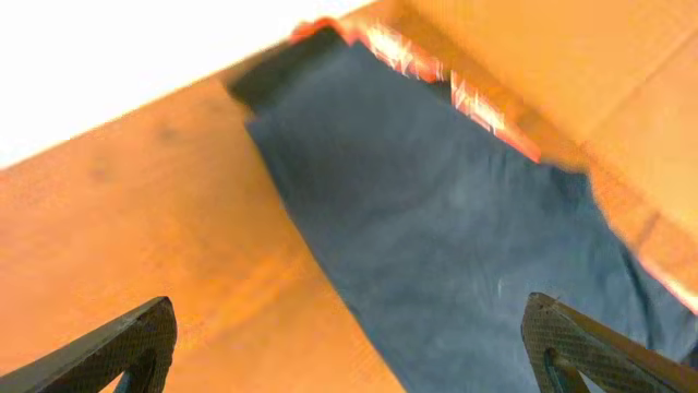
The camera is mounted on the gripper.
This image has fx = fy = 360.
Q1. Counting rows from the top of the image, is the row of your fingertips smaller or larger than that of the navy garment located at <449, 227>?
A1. The row number is larger for the fingertips.

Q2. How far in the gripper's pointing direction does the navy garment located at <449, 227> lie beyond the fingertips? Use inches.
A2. Projected onto the approach axis, the distance from the fingertips to the navy garment located at <449, 227> comes to 11in.

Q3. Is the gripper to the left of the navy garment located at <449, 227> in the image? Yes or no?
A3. Yes.

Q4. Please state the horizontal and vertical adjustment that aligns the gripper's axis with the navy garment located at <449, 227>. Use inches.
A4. In the gripper's frame, pointing the fingers straight at the navy garment located at <449, 227> calls for a shift of 5in to the right and 5in down.

